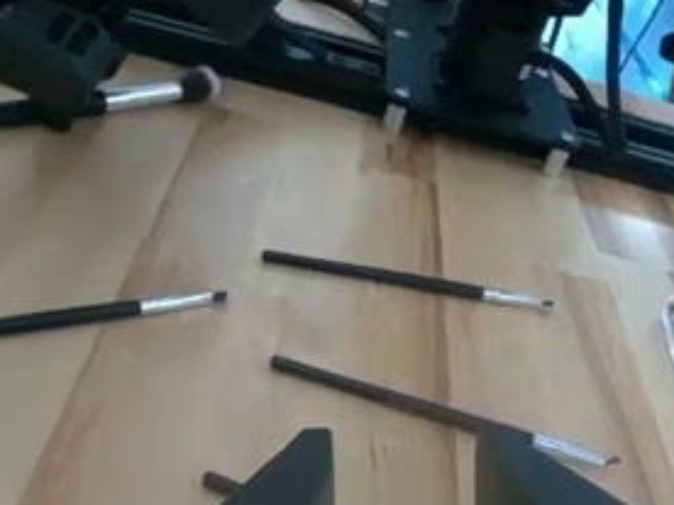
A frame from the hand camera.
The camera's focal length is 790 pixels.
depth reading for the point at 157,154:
40.5 centimetres
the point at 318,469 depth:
8.7 centimetres
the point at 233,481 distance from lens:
24.6 centimetres
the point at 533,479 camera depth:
8.6 centimetres
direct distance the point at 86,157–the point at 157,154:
3.6 centimetres
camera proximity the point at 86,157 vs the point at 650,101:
The point at 86,157
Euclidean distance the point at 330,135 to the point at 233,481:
26.3 centimetres
